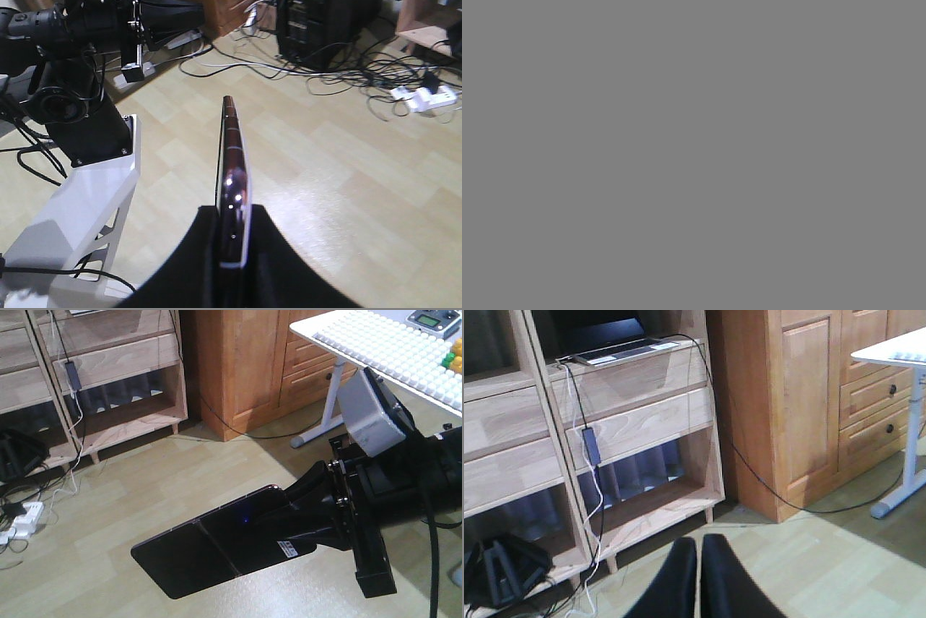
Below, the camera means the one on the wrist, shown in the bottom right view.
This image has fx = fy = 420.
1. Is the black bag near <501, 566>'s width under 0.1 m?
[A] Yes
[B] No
B
